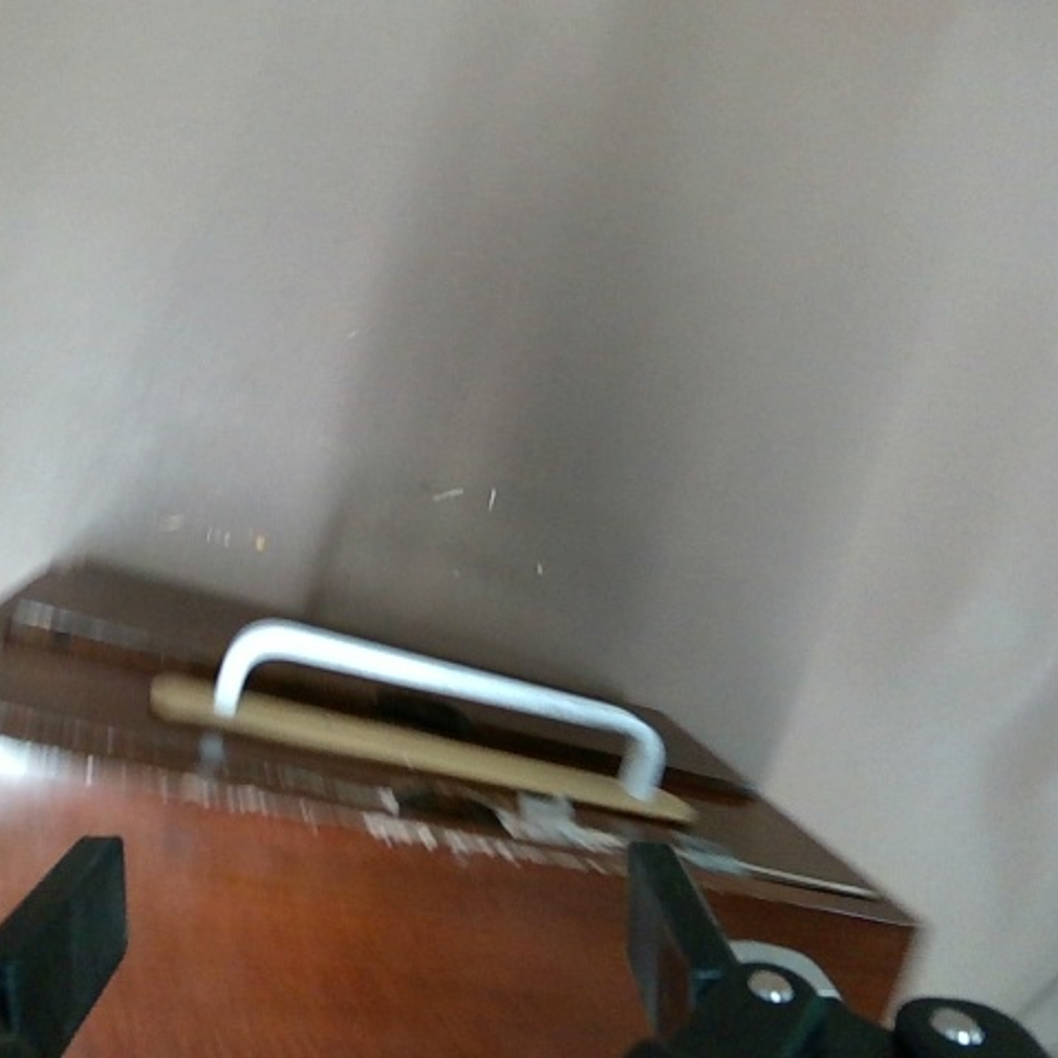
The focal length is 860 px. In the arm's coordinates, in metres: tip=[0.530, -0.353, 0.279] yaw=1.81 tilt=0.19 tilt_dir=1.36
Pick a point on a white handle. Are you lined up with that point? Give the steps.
White handle: at (265, 640)
Going straight down, the gripper lands at: (335, 661)
Gap right in the image ~ -0.024 m
Gap up in the image ~ 0.009 m
Image right, in the arm's axes = (cos(yaw), sin(yaw)) = (cos(1.81), sin(1.81)) = (-0.237, 0.972)
Image up, in the arm's axes = (-sin(yaw), cos(yaw)) = (-0.972, -0.237)
Move = gap right * image right + gap up * image up = -0.024 * (-0.237, 0.972) + 0.009 * (-0.972, -0.237) = (-0.003, -0.025) m
Target = tip + move = (0.530, -0.353) + (-0.003, -0.025) = (0.527, -0.378) m
Distance to move = sqrt((-0.003)**2 + (-0.025)**2) = 0.025 m
Lined up (within 0.02 m)? 0.025 >= 0.02, so no
